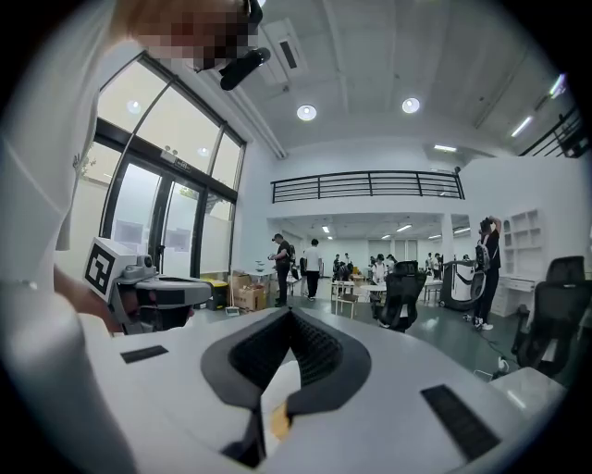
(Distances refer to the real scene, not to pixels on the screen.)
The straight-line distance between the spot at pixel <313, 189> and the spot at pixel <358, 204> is 142.3 centimeters.
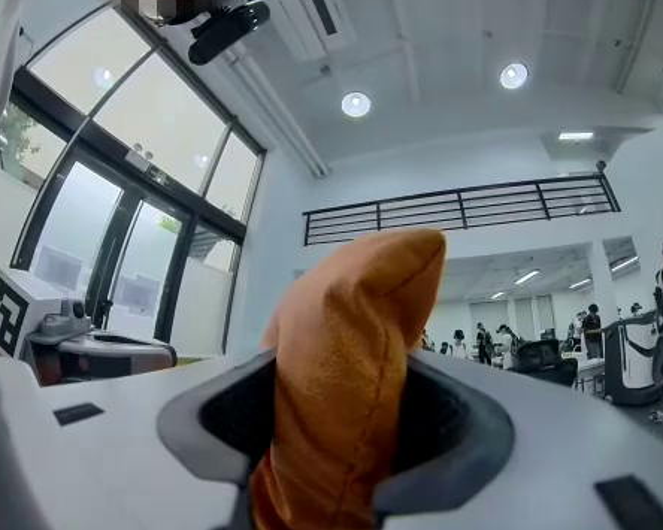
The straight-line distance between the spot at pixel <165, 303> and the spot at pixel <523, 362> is 324.3 centimeters.
